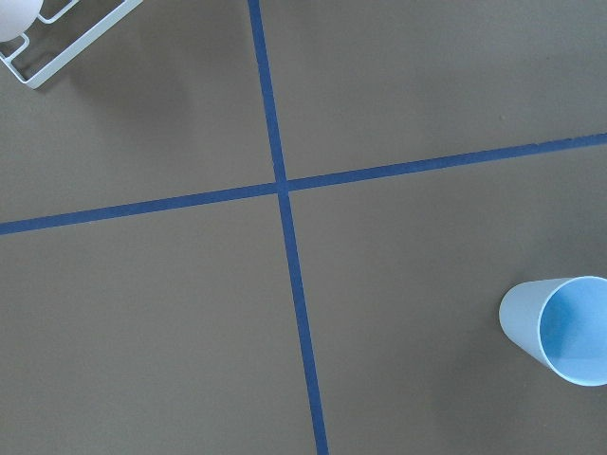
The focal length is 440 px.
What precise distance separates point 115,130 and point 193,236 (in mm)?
118

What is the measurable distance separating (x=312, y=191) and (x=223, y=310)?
0.13 metres

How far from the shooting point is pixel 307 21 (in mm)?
398

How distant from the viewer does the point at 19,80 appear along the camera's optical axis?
1.285ft

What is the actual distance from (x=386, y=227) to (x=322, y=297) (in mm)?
84

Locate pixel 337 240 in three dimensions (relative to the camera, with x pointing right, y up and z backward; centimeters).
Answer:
(3.0, -0.9, -39.3)

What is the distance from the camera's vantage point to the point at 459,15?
0.40 meters

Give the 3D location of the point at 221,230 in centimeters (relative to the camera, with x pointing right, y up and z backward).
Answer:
(-7.3, -0.1, -39.1)

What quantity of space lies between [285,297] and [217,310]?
0.06 metres

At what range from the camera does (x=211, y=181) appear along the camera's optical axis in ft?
1.29

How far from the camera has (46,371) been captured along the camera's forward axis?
1.260 feet

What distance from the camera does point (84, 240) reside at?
1.274 ft

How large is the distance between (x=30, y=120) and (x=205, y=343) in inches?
9.90

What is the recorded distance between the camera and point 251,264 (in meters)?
0.39

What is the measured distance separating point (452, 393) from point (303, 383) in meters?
0.13

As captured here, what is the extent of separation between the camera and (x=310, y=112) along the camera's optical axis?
1.299 feet

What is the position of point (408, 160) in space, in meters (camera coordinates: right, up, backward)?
(0.094, 0.062, -0.397)

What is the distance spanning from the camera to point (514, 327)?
1.181 feet
